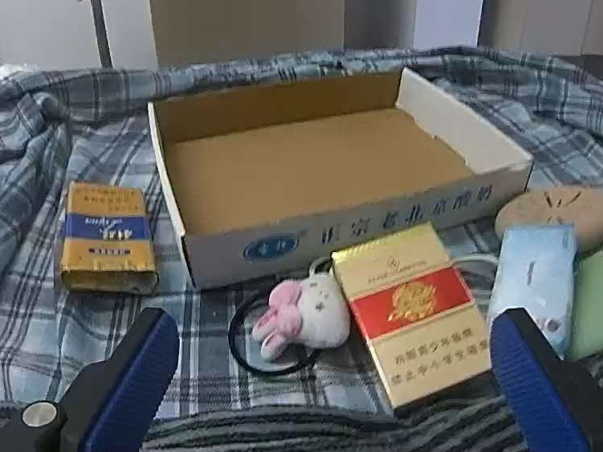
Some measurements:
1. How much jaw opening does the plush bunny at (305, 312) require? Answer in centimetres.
3.2 cm
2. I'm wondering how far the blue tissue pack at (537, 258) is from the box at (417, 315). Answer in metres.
0.078 m
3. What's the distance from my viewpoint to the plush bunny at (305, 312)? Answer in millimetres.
228 mm
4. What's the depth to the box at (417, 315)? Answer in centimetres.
22.5 cm
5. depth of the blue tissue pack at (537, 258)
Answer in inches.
9.8 in
